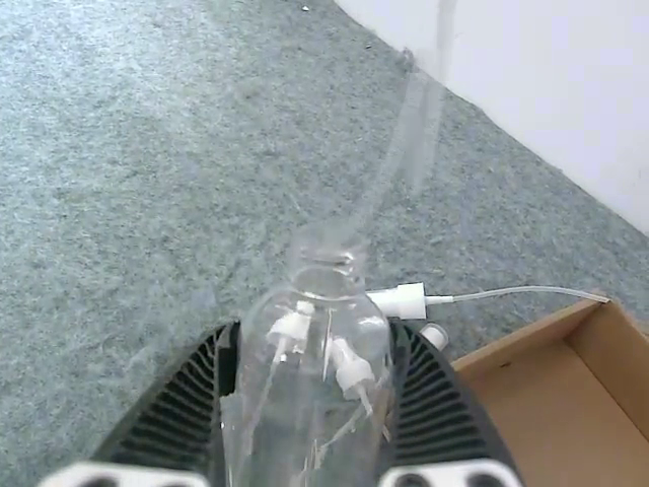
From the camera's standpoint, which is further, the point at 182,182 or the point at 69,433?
the point at 182,182

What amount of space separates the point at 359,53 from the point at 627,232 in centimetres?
30.0

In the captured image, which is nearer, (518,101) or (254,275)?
(254,275)

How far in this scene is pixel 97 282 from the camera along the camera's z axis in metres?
0.273

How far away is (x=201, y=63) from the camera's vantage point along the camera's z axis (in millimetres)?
406

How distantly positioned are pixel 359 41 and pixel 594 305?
1.158ft

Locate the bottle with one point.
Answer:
(305, 386)

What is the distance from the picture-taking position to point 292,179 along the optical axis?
1.132 feet

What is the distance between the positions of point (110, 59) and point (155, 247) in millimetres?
202

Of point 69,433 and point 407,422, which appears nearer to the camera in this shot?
point 407,422

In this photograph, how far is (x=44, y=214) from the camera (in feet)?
0.963

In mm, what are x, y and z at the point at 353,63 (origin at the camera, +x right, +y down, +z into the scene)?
(20, -180, 456)

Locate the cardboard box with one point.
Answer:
(568, 376)

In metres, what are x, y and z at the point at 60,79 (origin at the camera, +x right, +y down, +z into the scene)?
(-0.218, -0.132, 0.366)

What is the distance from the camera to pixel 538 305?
317mm

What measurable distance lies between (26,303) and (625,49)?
18.55 inches

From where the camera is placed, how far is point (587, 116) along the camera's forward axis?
0.415 meters

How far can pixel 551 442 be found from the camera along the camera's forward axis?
10.25 inches

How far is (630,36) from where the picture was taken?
0.370 metres
